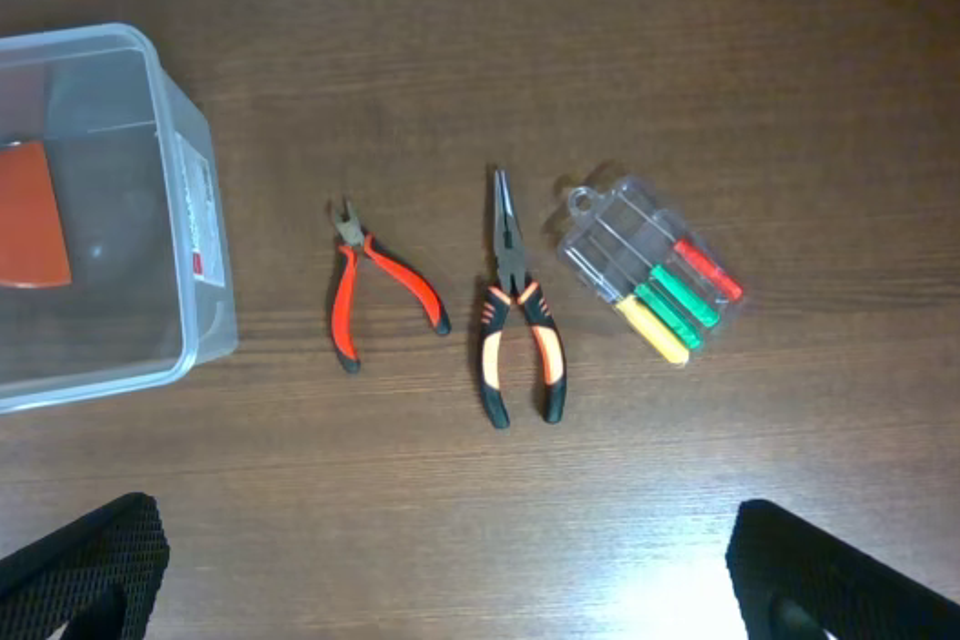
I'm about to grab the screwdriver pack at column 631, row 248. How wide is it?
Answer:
7.5 cm
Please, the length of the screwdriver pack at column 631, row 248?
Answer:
13.5 cm
